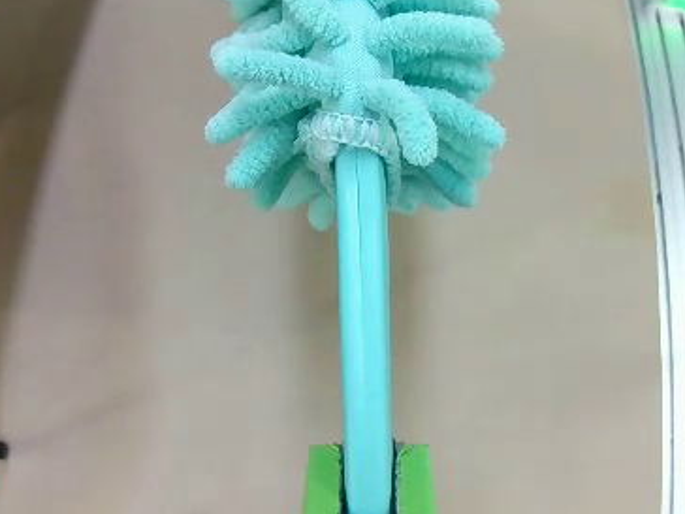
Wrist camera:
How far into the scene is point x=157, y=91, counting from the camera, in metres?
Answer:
Maybe 0.456 m.
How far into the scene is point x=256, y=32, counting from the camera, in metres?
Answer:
0.135 m from the camera.
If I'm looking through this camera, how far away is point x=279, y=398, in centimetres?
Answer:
Close to 38.4 cm.
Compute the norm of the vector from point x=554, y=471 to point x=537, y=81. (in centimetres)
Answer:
roughly 26.3 cm
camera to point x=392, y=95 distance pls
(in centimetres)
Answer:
Point x=392, y=95 sits about 12.4 cm away.
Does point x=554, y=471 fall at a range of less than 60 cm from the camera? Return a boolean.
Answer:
True
